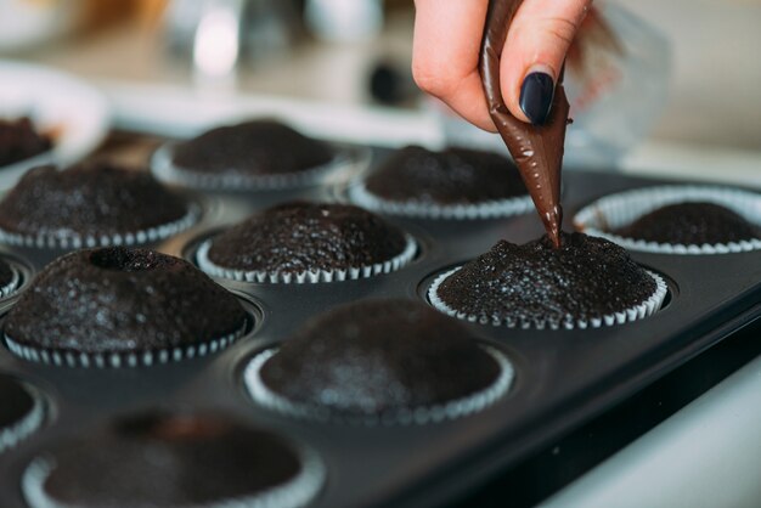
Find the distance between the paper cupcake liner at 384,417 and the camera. 499 mm
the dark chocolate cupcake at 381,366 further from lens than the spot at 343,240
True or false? False
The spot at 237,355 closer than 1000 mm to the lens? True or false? True
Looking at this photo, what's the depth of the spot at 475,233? 670 mm
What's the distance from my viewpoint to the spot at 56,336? 549 mm
